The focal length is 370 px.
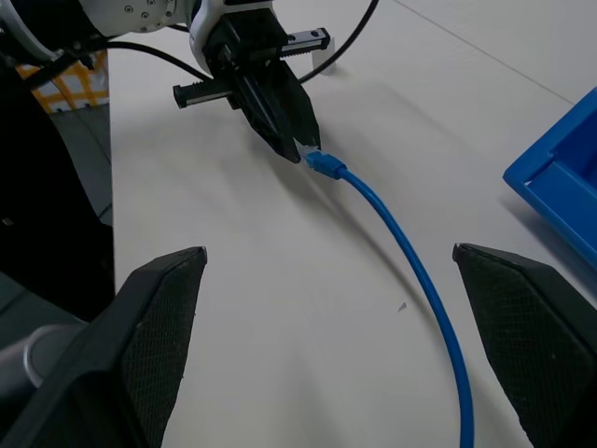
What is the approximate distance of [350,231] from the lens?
25.4cm

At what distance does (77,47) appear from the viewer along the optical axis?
0.851ft

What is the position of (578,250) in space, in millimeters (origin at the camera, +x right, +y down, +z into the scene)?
(153, 15, 196)

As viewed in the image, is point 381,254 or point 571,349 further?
point 381,254

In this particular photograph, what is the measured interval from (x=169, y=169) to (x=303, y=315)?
177mm

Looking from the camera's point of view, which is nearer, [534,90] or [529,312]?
[529,312]

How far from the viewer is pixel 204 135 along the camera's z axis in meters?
0.33

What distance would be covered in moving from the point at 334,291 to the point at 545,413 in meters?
0.16

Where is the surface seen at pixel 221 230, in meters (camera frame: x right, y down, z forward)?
(-0.053, 0.005, 0.268)

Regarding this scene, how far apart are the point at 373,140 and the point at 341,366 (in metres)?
0.19

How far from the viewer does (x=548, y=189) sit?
0.21m

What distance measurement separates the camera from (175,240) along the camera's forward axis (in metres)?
0.27

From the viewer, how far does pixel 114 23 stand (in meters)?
0.26

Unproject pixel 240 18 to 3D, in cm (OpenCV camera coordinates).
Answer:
(-3.3, -12.7, 22.5)

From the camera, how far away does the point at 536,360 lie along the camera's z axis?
0.07 metres

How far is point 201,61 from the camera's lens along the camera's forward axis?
0.836 feet

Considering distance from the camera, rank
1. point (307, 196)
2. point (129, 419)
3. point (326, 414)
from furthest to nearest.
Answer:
point (307, 196) → point (326, 414) → point (129, 419)

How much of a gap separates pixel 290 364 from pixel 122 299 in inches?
6.01

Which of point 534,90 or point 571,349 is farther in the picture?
point 534,90

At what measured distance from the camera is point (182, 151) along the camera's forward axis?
0.32 metres

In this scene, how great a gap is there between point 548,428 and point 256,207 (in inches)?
8.99

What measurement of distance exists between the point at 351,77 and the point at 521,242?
0.740 ft

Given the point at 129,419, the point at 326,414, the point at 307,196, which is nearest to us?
the point at 129,419
